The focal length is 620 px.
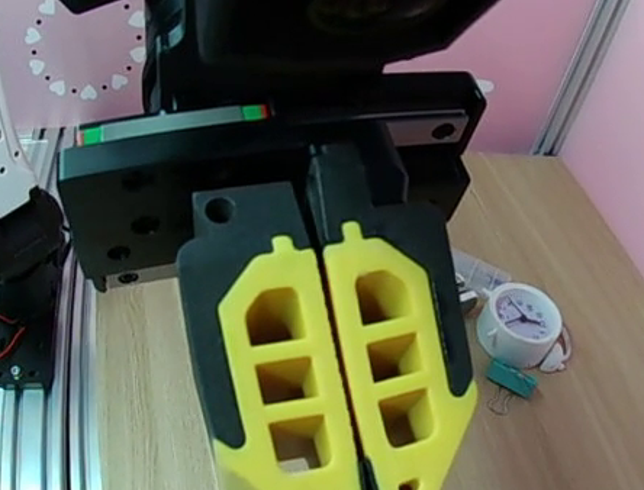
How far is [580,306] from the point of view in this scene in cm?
70.6

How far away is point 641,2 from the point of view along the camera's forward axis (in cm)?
77.1

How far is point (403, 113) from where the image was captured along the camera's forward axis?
141 millimetres

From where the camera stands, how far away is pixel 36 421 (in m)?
0.48

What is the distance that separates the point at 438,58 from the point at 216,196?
31.94 inches

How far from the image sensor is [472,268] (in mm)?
696

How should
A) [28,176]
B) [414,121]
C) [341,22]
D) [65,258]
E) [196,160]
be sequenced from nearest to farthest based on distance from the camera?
[341,22], [196,160], [414,121], [28,176], [65,258]

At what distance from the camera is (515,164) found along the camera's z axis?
2.994 feet

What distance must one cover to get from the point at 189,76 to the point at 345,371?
7.0 cm

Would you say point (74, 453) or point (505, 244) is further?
point (505, 244)

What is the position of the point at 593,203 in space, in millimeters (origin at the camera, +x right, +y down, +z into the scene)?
(419, -69, 882)

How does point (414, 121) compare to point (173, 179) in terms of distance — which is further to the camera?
point (414, 121)

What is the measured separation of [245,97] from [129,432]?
441 mm

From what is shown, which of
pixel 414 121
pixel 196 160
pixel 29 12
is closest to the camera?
pixel 196 160

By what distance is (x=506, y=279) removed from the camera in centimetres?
69.7

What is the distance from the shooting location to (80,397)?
515 mm

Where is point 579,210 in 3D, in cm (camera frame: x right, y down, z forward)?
(38.3, -5.5, 85.8)

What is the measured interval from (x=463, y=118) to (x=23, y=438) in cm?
48.4

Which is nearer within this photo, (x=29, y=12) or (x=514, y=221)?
(x=29, y=12)

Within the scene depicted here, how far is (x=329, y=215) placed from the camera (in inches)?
4.75

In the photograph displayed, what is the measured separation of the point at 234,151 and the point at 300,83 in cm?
2.4

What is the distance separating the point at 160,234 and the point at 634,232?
32.47 inches

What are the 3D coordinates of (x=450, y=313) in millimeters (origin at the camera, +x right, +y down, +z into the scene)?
(26, 14, 120)
